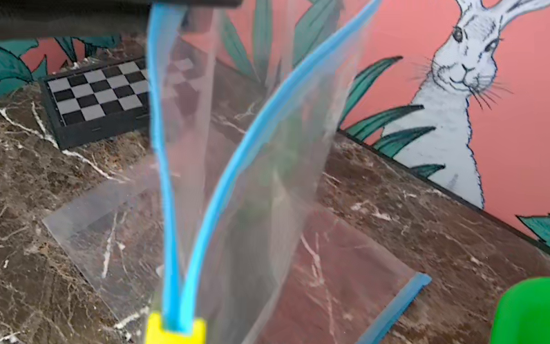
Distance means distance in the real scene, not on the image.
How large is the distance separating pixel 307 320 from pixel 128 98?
35.1cm

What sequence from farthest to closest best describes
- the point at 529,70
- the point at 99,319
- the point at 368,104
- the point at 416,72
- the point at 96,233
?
the point at 368,104
the point at 416,72
the point at 529,70
the point at 96,233
the point at 99,319

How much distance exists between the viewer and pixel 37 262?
0.459 m

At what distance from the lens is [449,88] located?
2.037ft

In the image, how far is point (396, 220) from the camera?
59.7cm

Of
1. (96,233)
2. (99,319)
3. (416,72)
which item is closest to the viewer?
(99,319)

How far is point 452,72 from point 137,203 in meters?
0.396

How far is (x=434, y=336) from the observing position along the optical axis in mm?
505

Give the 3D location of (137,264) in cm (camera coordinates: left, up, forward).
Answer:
(14.9, -9.2, 48.6)

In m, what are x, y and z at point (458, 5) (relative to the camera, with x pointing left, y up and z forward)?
(-0.191, 0.175, 0.571)

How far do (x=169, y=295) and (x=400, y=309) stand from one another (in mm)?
458

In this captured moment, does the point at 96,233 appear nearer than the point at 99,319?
No

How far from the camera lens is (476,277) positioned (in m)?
0.560

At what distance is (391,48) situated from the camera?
63.5cm

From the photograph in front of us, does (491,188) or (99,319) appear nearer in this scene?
(99,319)

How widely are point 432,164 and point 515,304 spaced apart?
27.8cm

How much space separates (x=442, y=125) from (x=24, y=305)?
525mm

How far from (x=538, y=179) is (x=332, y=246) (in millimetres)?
241

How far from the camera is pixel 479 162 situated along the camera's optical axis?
0.642 metres

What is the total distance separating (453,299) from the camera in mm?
537

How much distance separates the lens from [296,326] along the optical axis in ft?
1.569

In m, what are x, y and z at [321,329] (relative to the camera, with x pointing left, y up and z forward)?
(-0.036, -0.137, 0.482)
